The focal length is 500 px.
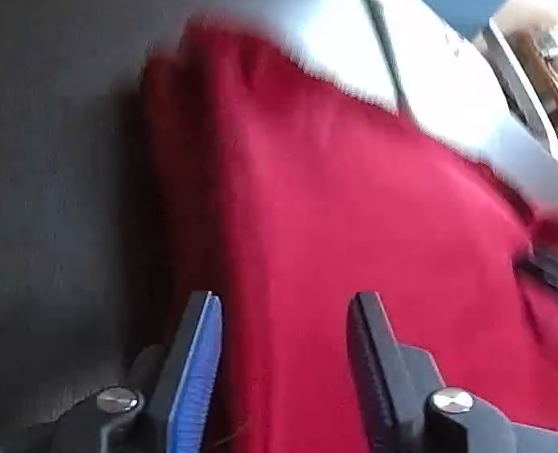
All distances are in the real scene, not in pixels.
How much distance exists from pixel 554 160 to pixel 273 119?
2.452 ft

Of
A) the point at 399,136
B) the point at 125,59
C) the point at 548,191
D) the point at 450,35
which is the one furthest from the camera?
the point at 450,35

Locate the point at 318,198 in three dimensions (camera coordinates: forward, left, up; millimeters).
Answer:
(239, -19, 13)

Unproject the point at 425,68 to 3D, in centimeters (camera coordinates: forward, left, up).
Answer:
(54.5, -17.0, 18.1)

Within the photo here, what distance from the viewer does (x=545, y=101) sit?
144.9 cm

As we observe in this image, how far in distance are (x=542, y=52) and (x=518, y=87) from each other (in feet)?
1.819

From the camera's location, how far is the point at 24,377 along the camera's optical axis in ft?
0.468

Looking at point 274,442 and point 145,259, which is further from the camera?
point 145,259

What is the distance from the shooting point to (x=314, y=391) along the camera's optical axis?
0.600 ft

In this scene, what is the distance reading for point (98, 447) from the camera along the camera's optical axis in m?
0.069

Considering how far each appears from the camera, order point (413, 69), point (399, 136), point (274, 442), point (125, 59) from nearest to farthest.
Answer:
point (274, 442) → point (125, 59) → point (399, 136) → point (413, 69)

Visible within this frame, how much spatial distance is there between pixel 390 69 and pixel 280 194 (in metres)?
0.302

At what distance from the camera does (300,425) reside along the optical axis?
17.3 centimetres

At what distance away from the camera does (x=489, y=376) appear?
0.829 ft

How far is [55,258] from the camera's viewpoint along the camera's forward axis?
17.0cm

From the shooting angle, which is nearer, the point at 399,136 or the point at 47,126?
the point at 47,126

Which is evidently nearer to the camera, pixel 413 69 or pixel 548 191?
pixel 413 69

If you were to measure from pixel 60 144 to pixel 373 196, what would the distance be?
0.161m

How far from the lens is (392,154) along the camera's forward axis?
0.992 feet

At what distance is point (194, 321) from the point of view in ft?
0.351

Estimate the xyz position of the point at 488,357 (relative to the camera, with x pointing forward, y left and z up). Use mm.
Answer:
(259, -116, -76)

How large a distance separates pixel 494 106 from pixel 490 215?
1.379 feet

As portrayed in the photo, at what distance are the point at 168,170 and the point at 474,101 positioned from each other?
537mm
